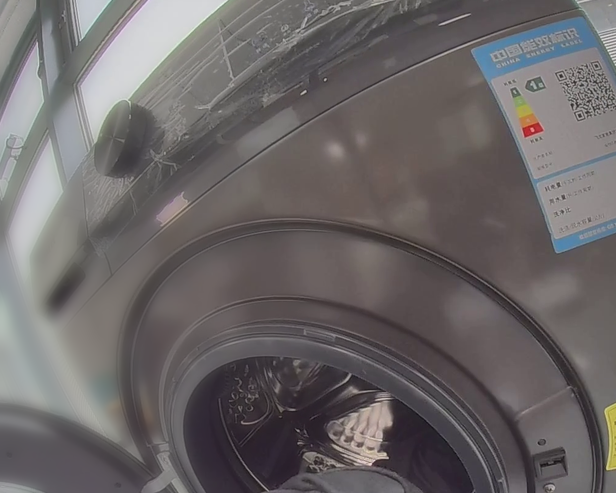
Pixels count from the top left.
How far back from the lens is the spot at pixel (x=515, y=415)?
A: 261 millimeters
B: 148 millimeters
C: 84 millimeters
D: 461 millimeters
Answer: B
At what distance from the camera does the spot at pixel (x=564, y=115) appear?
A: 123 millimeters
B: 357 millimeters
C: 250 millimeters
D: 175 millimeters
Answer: A
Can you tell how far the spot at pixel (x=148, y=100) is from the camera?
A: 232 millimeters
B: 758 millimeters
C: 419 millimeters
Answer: A
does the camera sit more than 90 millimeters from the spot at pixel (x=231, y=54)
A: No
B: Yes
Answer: B
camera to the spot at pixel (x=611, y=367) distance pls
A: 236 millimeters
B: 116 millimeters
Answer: B
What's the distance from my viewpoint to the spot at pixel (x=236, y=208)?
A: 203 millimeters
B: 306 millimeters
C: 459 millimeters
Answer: A
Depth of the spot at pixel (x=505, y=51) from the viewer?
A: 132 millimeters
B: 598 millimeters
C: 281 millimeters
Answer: A
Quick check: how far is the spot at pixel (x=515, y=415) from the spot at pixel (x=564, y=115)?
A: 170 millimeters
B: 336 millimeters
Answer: A
